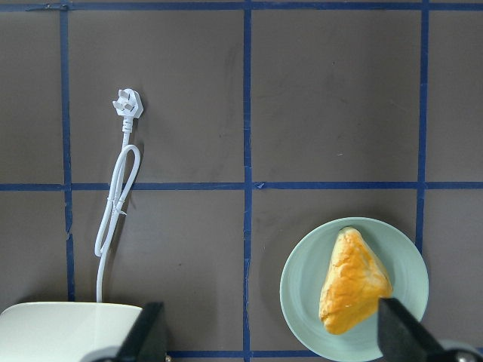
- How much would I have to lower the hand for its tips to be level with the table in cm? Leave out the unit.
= 31.7
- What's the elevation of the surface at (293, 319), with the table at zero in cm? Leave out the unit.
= 1.9
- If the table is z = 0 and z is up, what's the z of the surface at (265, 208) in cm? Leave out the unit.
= 0.0
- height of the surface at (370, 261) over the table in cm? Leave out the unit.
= 3.9
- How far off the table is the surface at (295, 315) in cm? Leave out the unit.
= 1.6
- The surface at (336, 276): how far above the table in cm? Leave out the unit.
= 4.0
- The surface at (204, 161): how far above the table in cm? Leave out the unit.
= 0.0
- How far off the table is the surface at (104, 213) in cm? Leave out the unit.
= 1.6
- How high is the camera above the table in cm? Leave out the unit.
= 47.2
